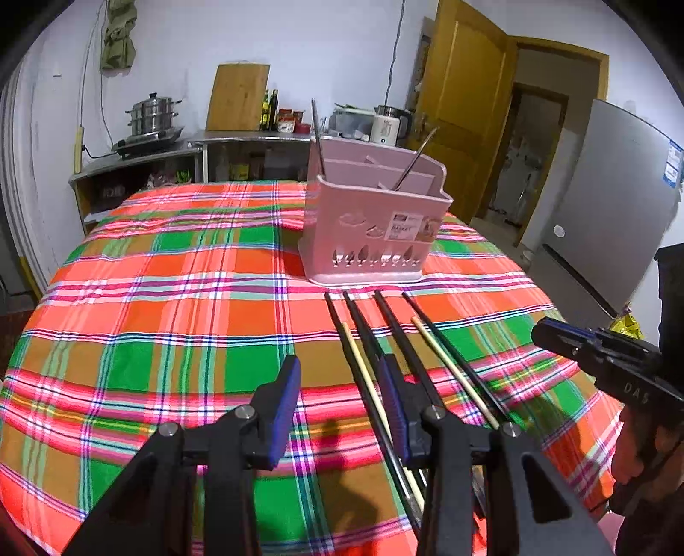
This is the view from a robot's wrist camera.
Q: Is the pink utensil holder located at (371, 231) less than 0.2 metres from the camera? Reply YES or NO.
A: NO.
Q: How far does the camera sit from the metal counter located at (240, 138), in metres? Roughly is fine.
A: 0.97 metres.
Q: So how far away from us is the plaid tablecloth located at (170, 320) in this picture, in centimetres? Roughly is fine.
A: 20 centimetres.
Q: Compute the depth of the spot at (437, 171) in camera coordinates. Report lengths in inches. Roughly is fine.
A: 11 inches.
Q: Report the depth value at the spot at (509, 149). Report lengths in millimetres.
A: 2591 millimetres.
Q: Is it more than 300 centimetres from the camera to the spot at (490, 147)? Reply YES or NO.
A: NO.
